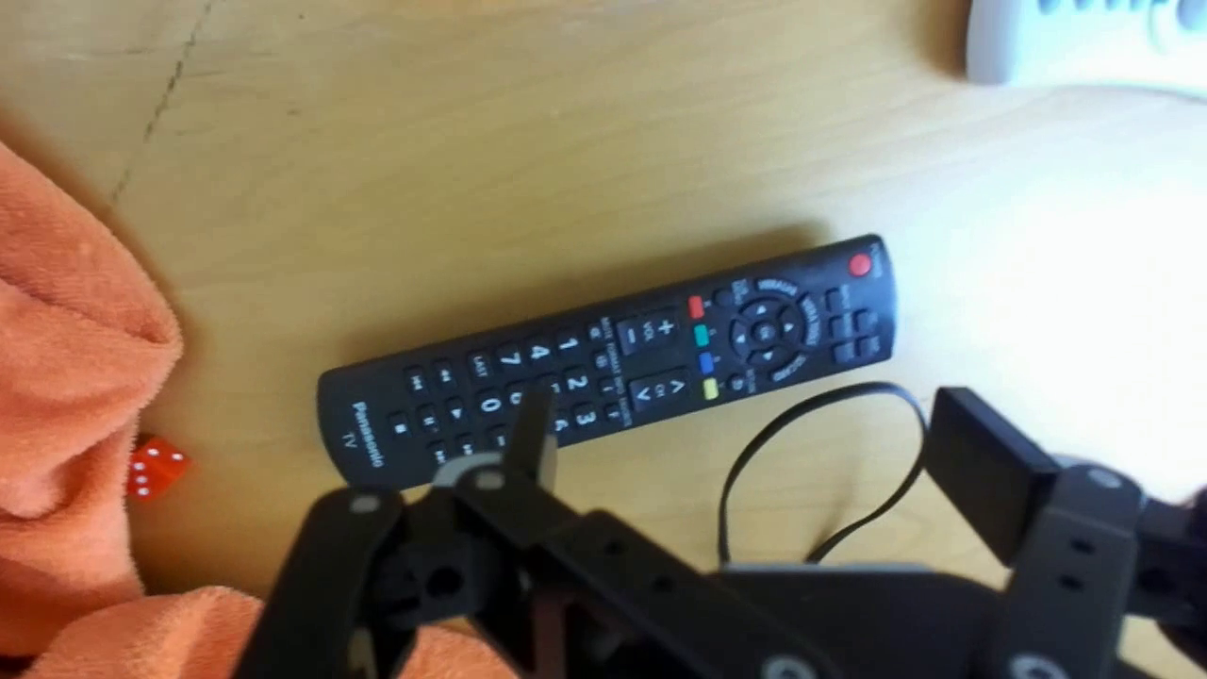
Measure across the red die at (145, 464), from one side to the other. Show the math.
True size ~ 1.8 cm
Edge pixels: (132, 451), (167, 486)
Size in the image = sqrt((167 - 132)**2 + (486 - 451)**2) = 49 px
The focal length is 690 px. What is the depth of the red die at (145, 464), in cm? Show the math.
Depth = focal length * true size / size in the image = 690 * 1.8 / 49 = 25.3 cm
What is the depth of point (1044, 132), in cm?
27.8
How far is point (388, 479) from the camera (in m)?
0.246
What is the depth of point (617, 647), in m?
0.083
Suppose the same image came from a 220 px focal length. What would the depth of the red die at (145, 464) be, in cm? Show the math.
Depth = focal length * true size / size in the image = 220 * 1.8 / 49 = 8.1 cm
